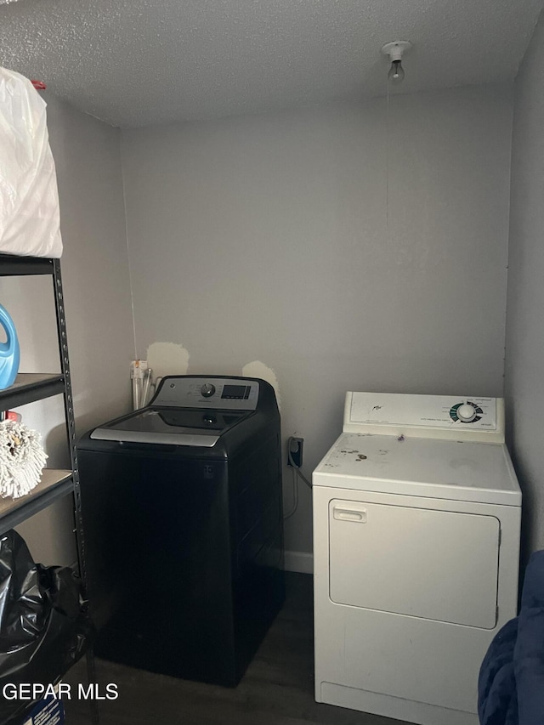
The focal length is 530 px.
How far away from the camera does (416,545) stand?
157 cm

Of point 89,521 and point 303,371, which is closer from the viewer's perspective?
point 89,521

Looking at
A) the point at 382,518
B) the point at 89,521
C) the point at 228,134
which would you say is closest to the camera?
the point at 382,518

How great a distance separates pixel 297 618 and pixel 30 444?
53.5 inches

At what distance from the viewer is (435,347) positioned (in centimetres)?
220

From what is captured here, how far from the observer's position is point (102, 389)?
7.68ft

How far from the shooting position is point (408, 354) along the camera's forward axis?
2242 mm

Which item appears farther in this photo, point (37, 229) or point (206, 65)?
point (206, 65)

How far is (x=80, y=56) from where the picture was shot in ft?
5.52

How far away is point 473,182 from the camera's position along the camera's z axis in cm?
208

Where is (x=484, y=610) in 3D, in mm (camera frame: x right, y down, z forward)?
(609, 712, 1529)

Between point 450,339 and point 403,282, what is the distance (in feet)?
0.99

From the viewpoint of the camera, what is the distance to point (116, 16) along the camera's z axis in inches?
56.8

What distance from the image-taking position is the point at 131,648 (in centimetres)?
192

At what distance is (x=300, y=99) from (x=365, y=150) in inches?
13.2

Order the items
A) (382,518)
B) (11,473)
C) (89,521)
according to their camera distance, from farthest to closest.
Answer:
(89,521)
(382,518)
(11,473)

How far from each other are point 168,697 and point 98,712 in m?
0.24

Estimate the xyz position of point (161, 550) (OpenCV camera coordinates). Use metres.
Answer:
(-0.38, 0.64, 1.80)

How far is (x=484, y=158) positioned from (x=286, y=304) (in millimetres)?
975

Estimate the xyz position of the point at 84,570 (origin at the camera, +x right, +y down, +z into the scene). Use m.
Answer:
(-0.58, 0.65, 1.66)

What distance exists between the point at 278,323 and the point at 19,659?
1550 mm

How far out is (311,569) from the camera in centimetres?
247

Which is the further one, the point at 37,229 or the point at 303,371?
the point at 303,371
